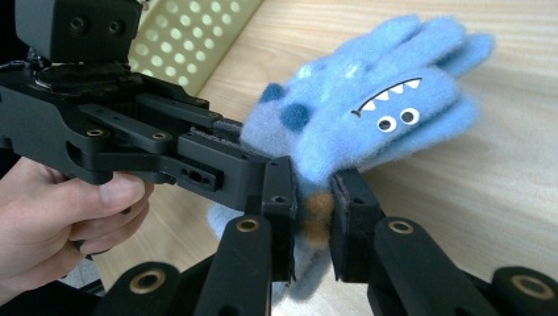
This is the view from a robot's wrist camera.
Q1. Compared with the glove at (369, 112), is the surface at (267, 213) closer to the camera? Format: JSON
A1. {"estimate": true}

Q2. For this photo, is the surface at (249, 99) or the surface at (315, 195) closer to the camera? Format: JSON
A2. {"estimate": "surface at (315, 195)"}

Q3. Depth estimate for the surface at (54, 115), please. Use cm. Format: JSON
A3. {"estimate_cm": 11.2}

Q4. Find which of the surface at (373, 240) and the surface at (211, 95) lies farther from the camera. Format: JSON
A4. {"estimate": "surface at (211, 95)"}

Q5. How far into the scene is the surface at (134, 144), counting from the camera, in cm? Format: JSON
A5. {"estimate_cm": 11.4}

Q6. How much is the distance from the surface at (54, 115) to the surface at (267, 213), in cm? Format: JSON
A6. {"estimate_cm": 10.0}

